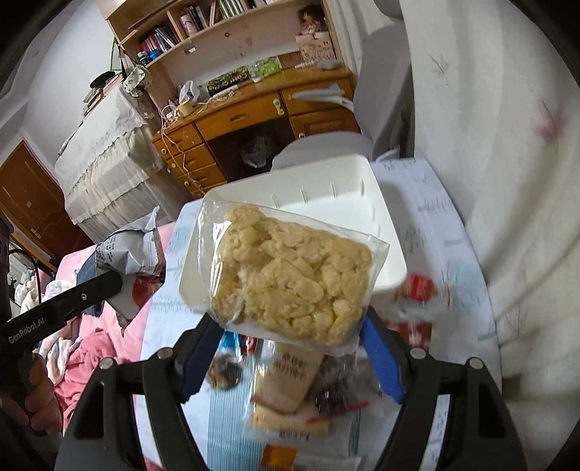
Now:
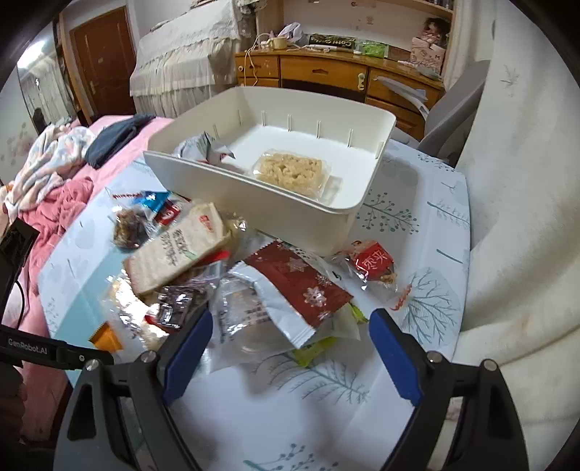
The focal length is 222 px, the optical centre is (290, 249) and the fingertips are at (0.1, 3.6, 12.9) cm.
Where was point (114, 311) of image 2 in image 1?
[269, 434]
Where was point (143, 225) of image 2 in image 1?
[233, 363]
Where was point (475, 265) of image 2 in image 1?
[474, 237]
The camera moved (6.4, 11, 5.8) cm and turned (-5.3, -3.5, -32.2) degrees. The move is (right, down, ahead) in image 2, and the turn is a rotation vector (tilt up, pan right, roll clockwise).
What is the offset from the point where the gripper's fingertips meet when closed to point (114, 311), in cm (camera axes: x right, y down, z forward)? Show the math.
In image 1: (269, 434)
Lens distortion: too large to triangulate
Depth by eye ~ 18.2 cm
Right of the camera ~ -19.5 cm
Down from the camera ~ 6.8 cm
From the fingertips = (right, down, depth) - fingertips = (-19.5, 6.8, 18.2) - (0.1, 3.6, 12.9) = (-19.6, 3.2, 5.3) cm
Between the fingers? no
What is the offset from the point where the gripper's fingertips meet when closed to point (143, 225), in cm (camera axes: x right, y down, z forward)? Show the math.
In image 1: (233, 363)
Lens distortion: too large to triangulate
Depth by eye ~ 25.9 cm
Right of the camera ~ -20.5 cm
Down from the camera ~ -3.3 cm
From the fingertips = (right, down, depth) - fingertips = (-20.5, -3.3, 25.9) - (0.1, 3.6, 12.9) = (-20.6, -6.9, 13.0) cm
Between the fingers? no
